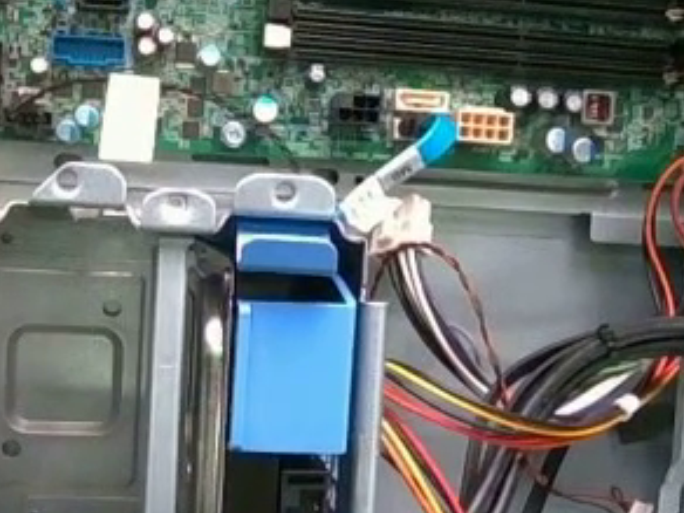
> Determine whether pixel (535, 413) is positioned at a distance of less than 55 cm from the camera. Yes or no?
Yes
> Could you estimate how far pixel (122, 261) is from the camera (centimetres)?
30.1
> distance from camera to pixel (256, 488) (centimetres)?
16.5
